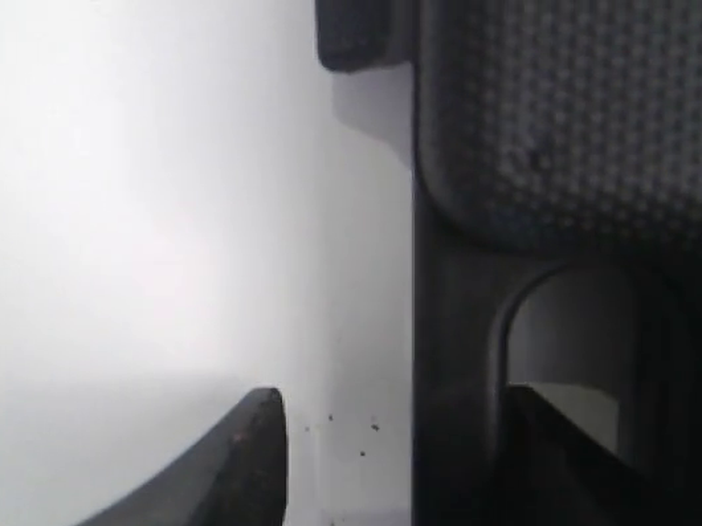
Which one, up or down in the camera frame, makes the tool point straight at the case at <599, 133>?
=> Up.
Sideways, where's the case at <599, 133> compared to the fingertips, in centimeters?
=> 2.2 centimetres right.
Range to the case at <599, 133>, in centimeters?
=> 7.3 centimetres.
